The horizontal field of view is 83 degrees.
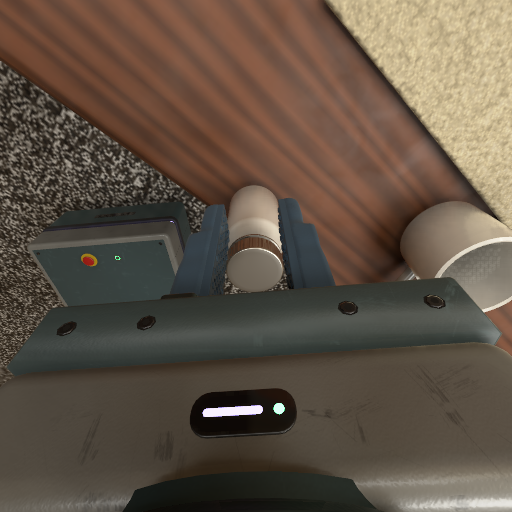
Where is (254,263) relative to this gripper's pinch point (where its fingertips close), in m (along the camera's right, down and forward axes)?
(0.001, 0.026, 0.013)

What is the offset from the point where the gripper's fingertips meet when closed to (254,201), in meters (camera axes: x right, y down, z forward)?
(0.001, -0.018, 0.049)

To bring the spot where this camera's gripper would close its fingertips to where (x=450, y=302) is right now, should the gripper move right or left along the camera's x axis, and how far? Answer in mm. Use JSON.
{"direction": "right", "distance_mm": 48}

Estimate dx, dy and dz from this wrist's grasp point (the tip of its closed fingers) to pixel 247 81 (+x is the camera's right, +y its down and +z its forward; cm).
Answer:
(-0.4, -9.7, 3.5)

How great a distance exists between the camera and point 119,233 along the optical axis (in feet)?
2.88

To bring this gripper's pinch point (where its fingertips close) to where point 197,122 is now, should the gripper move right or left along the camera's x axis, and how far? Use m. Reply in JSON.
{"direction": "left", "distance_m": 0.041}

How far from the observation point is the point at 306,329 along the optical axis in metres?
0.07

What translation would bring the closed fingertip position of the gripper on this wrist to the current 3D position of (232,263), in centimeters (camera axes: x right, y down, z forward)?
(-1.2, 2.6, 1.2)

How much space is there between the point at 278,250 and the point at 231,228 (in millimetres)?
36

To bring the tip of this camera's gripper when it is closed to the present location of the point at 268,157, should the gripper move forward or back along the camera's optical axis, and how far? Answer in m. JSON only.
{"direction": "forward", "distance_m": 0.065}

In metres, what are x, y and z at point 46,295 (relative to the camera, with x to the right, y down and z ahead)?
(-0.963, 0.181, 1.334)

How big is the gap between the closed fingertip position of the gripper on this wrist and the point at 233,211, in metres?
0.05

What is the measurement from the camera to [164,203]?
40.49 inches

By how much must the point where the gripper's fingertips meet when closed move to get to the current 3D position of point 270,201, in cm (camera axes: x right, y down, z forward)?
(1.3, -2.0, 5.9)

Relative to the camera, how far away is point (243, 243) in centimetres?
17.5

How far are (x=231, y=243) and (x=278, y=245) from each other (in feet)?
0.10

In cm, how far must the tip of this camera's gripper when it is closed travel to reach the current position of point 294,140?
9.3

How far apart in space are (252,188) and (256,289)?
0.288 feet

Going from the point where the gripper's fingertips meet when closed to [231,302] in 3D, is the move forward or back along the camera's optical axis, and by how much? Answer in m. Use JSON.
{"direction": "back", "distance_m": 0.086}

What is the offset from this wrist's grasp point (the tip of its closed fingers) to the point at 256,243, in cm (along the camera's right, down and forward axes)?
(0.2, 1.4, 1.0)
